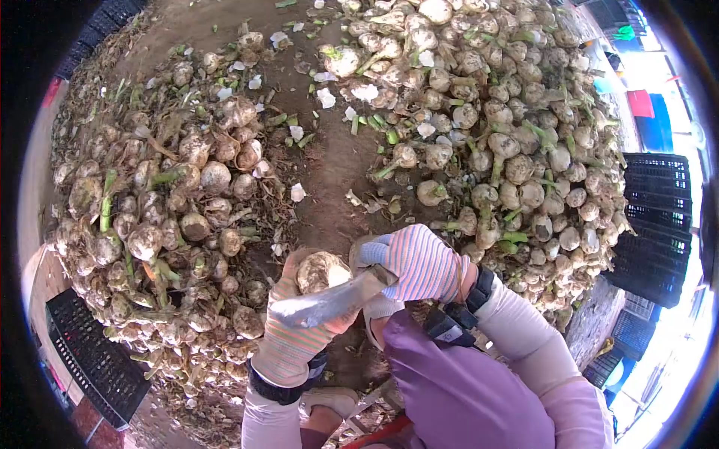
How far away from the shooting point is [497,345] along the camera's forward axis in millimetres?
245

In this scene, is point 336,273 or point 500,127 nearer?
point 336,273

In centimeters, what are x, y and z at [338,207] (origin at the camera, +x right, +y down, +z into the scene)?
(-5.4, -5.0, 42.5)

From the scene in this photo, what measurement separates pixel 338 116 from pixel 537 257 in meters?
0.50

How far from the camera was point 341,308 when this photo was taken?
18.8 centimetres

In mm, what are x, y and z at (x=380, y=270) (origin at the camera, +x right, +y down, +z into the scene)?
(13, 37, 233)

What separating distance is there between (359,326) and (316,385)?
0.21 m

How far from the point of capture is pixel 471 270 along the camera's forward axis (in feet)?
0.81

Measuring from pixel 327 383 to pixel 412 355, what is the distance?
0.36m

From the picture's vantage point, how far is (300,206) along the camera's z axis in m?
0.41

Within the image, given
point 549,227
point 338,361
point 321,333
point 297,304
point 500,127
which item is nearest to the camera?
point 297,304

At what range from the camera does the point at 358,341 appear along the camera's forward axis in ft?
1.53

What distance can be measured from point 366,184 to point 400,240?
22.2cm

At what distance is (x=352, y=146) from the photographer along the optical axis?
16.26 inches

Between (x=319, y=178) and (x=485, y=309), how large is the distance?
1.129 ft

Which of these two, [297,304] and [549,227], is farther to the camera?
[549,227]

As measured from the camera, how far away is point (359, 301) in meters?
0.20

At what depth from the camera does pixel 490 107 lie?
0.33m

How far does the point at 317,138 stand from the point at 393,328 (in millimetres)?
347

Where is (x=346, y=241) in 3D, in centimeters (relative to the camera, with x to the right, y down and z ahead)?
(-3.9, 1.4, 43.8)

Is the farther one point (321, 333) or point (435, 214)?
point (435, 214)

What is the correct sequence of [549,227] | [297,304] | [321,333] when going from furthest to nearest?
[549,227]
[321,333]
[297,304]

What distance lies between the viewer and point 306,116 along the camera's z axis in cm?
38.8
